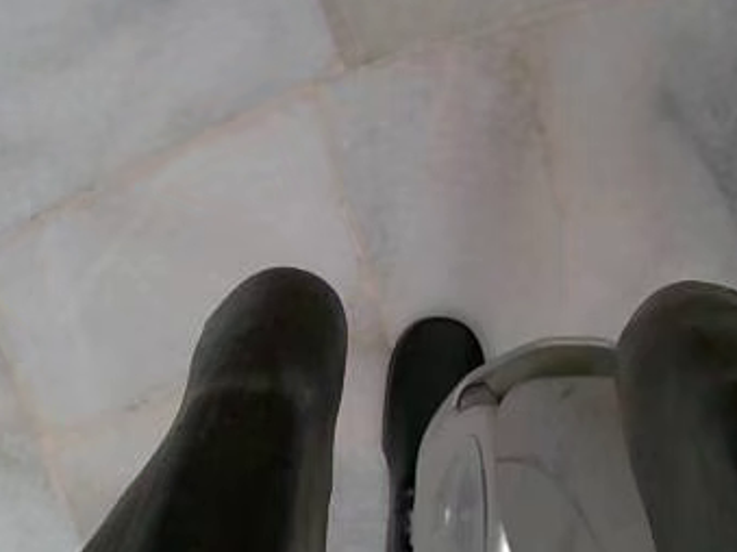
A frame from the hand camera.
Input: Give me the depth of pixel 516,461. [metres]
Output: ~0.237 metres
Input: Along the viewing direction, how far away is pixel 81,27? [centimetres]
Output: ~63.7 centimetres
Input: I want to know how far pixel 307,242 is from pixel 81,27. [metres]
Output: ~0.219 metres
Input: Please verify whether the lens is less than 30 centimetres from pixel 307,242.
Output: No
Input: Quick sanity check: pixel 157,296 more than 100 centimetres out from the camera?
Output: No
